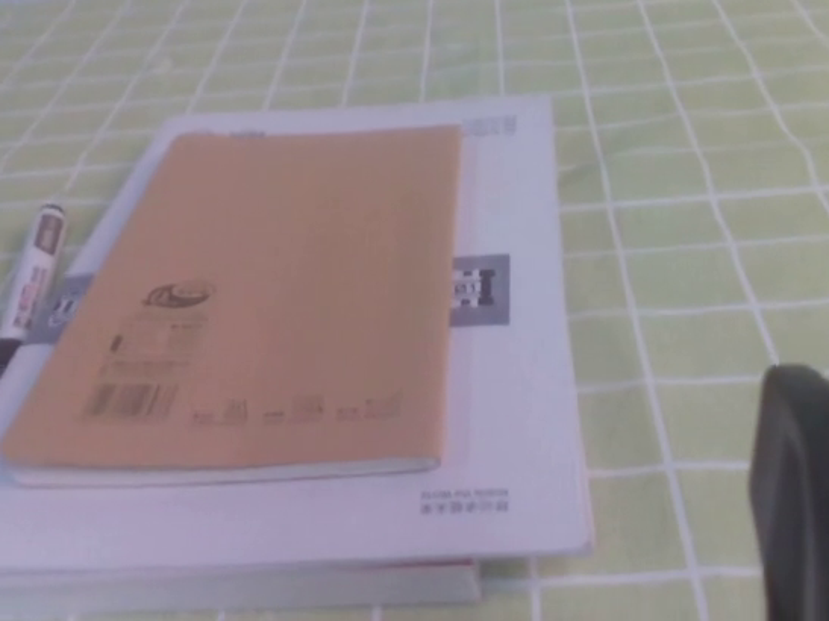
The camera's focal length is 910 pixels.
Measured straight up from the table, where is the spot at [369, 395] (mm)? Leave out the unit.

28

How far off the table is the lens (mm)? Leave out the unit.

247

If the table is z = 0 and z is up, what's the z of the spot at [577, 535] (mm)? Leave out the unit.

21

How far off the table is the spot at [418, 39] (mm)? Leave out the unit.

0

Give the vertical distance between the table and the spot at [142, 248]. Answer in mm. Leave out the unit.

31

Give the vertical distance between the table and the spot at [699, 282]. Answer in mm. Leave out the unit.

0

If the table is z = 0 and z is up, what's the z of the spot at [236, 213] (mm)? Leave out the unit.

30

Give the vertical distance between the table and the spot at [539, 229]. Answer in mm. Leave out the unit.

21

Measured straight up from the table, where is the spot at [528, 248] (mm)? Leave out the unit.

21

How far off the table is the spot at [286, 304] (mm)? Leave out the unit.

29

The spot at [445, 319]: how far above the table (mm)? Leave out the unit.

26

